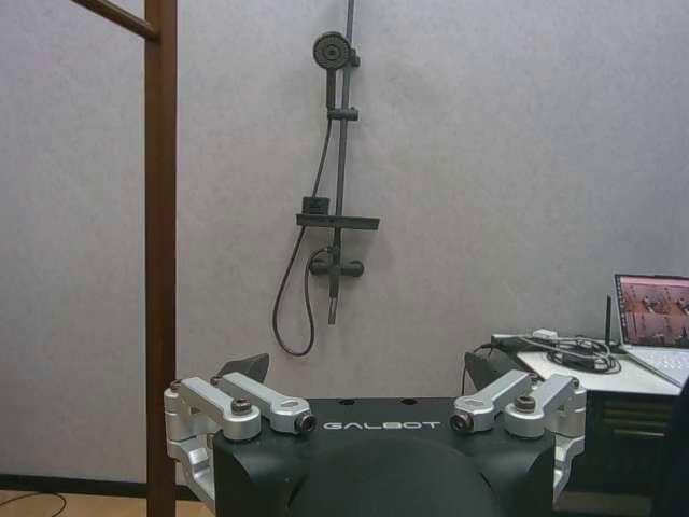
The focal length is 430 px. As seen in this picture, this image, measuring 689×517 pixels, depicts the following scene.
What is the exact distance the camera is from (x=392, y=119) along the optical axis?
1489 mm

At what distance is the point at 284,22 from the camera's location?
146.2 centimetres

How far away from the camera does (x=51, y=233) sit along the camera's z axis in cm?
155.4

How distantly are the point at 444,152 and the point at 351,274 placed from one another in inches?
21.25

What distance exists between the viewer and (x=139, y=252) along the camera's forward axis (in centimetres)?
155.4

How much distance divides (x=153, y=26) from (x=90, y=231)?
110.0 cm

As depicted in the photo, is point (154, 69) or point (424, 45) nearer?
point (154, 69)

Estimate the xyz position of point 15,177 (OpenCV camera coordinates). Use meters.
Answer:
(-1.210, -0.319, 1.535)

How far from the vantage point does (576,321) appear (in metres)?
1.54

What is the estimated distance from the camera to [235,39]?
147.2 cm

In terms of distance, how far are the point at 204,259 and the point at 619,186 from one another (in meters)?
1.51

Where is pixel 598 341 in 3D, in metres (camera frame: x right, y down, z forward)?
(0.809, 0.250, 1.356)

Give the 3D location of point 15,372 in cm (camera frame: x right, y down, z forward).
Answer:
(-126.9, 41.3, 161.1)

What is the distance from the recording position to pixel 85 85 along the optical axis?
1.50 m

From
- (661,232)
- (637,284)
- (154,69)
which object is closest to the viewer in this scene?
(154,69)

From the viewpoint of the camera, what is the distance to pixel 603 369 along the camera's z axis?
1148mm

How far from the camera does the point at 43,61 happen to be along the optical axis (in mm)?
1492

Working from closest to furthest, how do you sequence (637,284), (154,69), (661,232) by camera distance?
(154,69), (637,284), (661,232)

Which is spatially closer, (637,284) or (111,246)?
(637,284)

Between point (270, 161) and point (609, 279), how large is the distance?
1291mm

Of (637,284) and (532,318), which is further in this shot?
(532,318)

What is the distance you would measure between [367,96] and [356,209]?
15.57 inches

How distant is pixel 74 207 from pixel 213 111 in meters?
0.62
